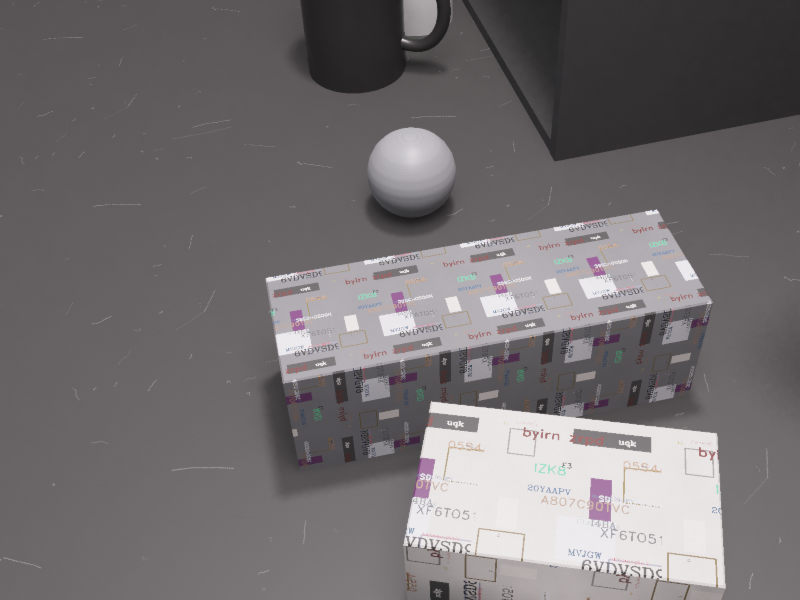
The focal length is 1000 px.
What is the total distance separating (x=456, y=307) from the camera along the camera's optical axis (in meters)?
0.492

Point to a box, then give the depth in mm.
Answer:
(562, 510), 422 mm

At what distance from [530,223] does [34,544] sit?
347 millimetres

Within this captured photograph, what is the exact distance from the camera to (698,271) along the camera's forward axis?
606 millimetres

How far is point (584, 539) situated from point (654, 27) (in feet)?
1.163

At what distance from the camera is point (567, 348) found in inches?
19.28

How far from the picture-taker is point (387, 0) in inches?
27.89

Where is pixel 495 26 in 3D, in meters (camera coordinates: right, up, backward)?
(0.075, 0.216, -0.790)

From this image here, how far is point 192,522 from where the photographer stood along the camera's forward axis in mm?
498

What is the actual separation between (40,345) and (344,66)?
0.986 ft

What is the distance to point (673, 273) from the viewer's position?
1.648ft

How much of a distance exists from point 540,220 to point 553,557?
0.935 ft

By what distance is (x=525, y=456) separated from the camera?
17.38 inches

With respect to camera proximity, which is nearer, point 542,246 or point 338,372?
point 338,372

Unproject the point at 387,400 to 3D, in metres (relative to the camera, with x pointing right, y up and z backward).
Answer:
(-0.006, -0.049, -0.489)

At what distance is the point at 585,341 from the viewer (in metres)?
0.489

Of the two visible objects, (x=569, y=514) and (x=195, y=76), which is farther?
(x=195, y=76)

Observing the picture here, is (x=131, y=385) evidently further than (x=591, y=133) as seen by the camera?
No
